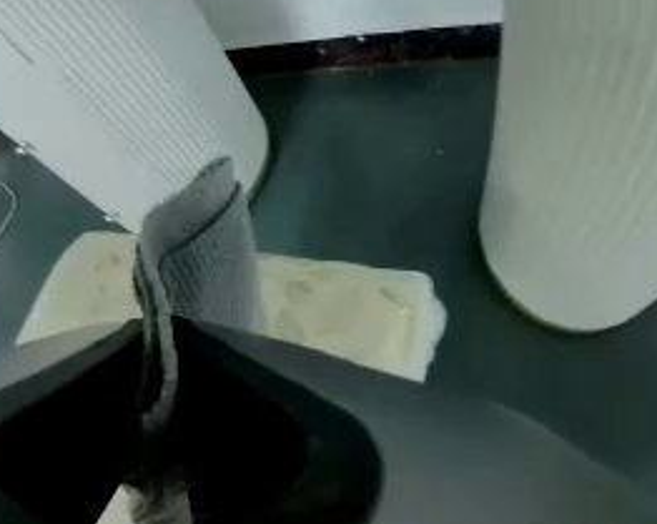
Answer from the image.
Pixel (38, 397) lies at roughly 6.1 centimeters from the camera.
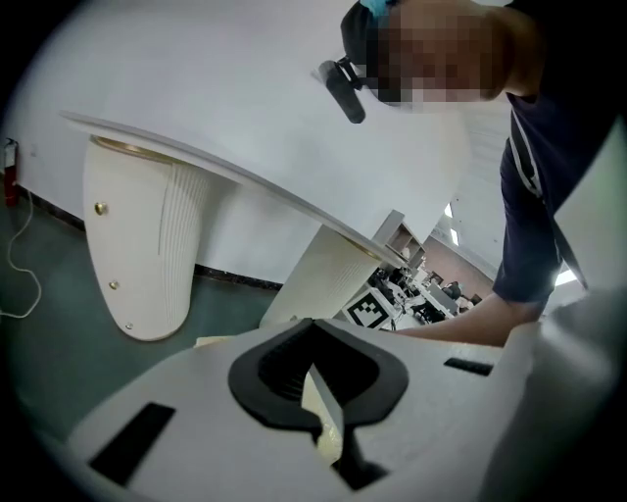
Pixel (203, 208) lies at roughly 34.5 centimeters from the camera.
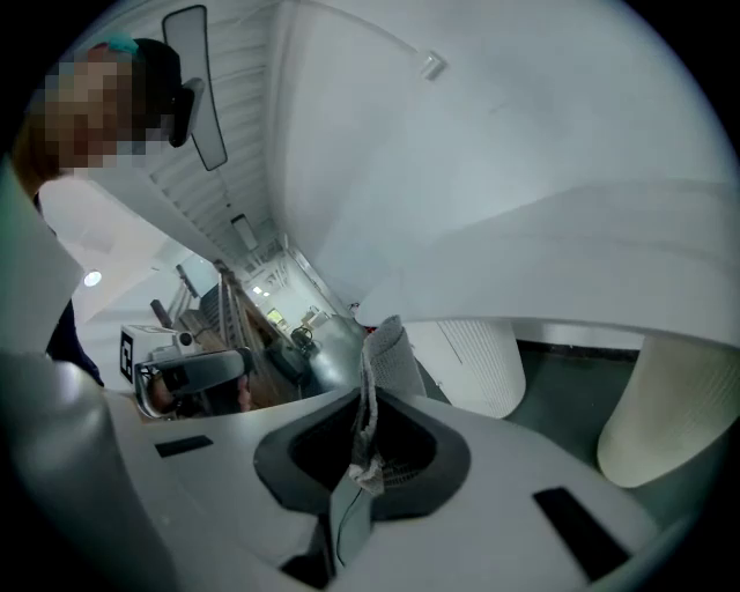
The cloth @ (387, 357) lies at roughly 12.0 centimeters from the camera.
